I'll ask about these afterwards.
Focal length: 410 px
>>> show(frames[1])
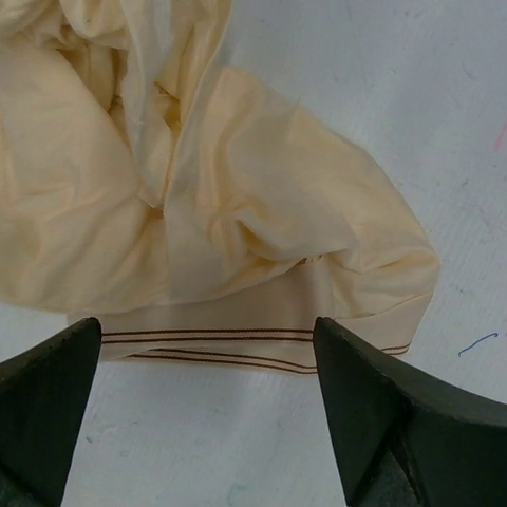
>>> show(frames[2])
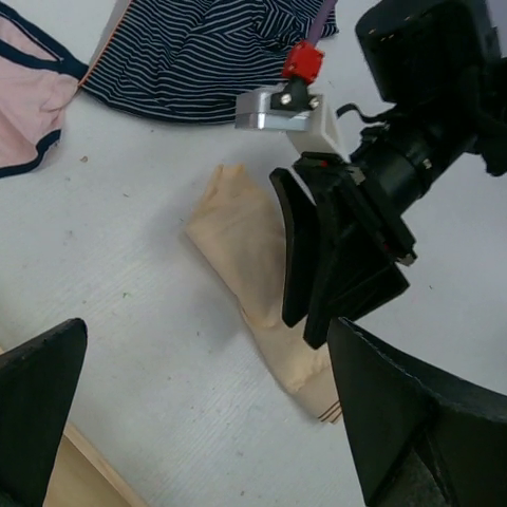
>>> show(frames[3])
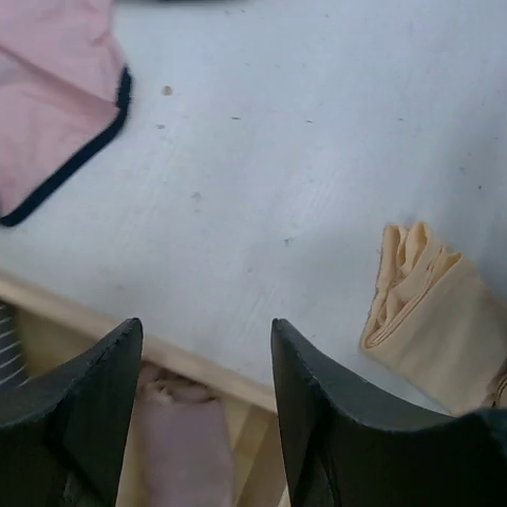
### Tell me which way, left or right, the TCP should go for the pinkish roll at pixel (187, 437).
left

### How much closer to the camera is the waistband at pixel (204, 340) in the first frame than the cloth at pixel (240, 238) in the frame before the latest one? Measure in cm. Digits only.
18.6

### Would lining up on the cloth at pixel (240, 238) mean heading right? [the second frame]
yep

